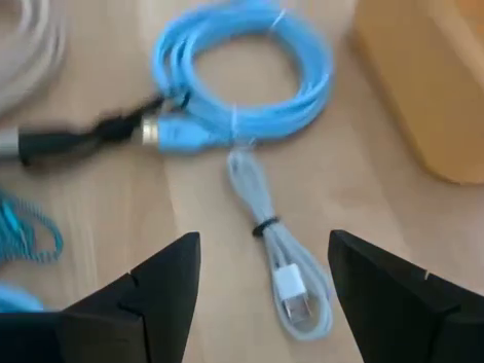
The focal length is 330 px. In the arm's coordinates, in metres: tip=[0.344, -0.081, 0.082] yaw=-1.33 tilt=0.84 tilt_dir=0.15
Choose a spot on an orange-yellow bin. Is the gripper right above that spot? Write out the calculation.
Orange-yellow bin: pixel (468, 82)
Spot straight below the gripper: (234, 291)
Error right in the image ≈ 0.121 m
Error up in the image ≈ 0.100 m
Image right, in the arm's axes = (cos(yaw), sin(yaw)) = (cos(-1.33), sin(-1.33)) = (0.238, -0.971)
Image up, in the arm's axes = (-sin(yaw), cos(yaw)) = (0.971, 0.238)
Move = error right × image right + error up × image up = 0.121 × (0.238, -0.971) + 0.100 × (0.971, 0.238) = (0.126, -0.094) m
New position = tip + move = (0.344, -0.081) + (0.126, -0.094) = (0.470, -0.175) m
Distance to move = √(0.126² + (-0.094)²) = 0.157 m
Lined up (within 0.02 m)? 0.157 ≥ 0.02, so no
